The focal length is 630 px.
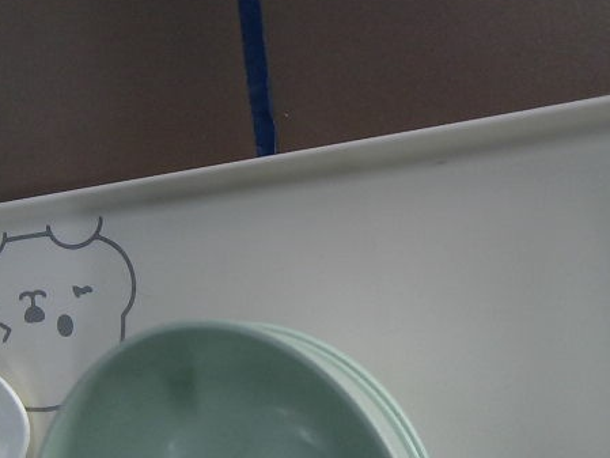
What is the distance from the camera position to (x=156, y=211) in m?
0.284

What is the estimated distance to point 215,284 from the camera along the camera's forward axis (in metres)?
0.274

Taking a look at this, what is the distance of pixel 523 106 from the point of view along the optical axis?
0.246 m

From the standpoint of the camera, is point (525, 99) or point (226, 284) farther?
point (226, 284)

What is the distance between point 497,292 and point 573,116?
0.234 ft

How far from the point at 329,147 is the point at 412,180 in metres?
0.036

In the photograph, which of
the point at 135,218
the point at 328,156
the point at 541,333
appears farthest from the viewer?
the point at 135,218

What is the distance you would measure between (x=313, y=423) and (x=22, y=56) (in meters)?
0.226

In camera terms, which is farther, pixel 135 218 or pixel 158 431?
pixel 135 218

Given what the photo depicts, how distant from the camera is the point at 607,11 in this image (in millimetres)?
240

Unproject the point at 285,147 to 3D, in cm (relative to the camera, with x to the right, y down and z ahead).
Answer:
(-0.8, -3.5, 27.1)

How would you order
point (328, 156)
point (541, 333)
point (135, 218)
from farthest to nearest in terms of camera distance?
point (135, 218), point (328, 156), point (541, 333)

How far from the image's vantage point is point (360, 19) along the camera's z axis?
26.6cm

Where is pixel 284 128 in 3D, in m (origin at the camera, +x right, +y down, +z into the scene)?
(-0.009, -0.043, 0.272)

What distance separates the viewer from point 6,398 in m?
0.291

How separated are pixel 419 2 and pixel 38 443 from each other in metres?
0.261

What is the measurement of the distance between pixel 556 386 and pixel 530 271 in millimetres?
44

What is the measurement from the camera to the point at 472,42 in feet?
0.829

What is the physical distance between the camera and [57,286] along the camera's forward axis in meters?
0.296

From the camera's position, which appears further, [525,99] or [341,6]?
[341,6]

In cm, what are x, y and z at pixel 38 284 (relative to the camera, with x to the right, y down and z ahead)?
(-12.8, 2.7, 30.0)

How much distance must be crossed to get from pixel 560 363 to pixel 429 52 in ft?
0.431

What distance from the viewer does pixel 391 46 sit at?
0.261 m
